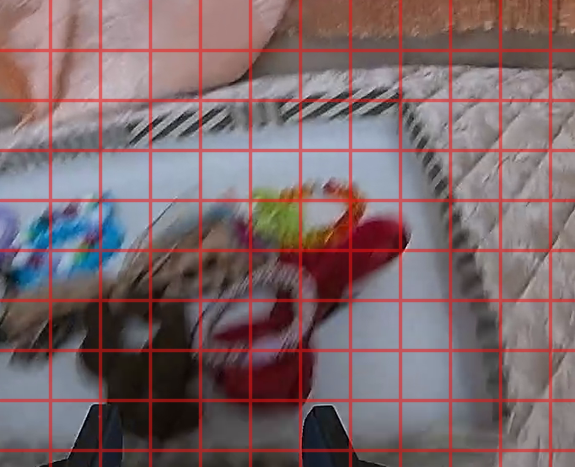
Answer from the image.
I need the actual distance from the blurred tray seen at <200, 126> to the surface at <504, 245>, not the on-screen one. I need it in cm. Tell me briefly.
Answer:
Looks like 20.0 centimetres.
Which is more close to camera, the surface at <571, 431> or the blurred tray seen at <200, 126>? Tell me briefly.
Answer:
That's the surface at <571, 431>.
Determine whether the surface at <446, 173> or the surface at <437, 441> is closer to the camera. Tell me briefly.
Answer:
Should be the surface at <437, 441>.
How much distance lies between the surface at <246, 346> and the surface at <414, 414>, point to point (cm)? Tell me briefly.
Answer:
Close to 7.4 centimetres.
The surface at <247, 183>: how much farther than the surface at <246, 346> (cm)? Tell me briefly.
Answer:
Approximately 11.3 centimetres.
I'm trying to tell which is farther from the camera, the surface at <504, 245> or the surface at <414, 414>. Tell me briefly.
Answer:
The surface at <504, 245> is more distant.
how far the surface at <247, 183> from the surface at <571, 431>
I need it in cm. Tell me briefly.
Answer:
They're about 22.4 centimetres apart.
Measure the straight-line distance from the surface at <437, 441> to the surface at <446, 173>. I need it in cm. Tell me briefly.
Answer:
approx 13.4 centimetres
